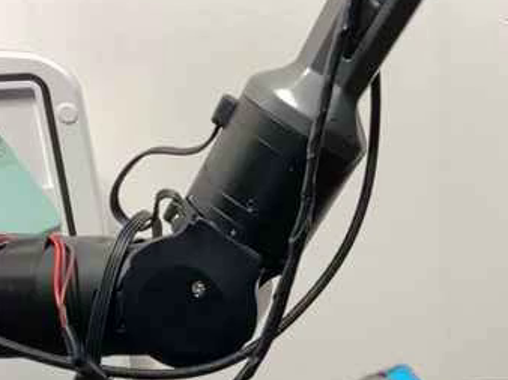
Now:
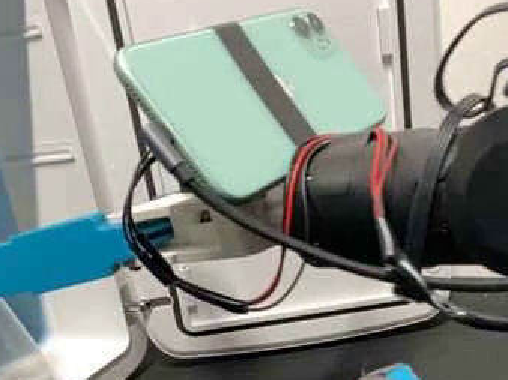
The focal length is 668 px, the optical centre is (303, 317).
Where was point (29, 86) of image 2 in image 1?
out of view
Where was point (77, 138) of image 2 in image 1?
out of view
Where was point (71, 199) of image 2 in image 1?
out of view
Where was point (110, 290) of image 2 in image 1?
out of view
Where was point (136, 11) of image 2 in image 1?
out of view
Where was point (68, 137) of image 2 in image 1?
out of view
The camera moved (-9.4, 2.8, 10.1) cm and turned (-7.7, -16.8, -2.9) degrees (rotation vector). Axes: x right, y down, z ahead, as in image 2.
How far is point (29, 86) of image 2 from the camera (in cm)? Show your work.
In image 1: out of view, so can't triangulate
Depth ≈ 49.7 cm
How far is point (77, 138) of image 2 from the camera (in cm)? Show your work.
In image 1: out of view, so can't triangulate
Depth ≈ 50.1 cm
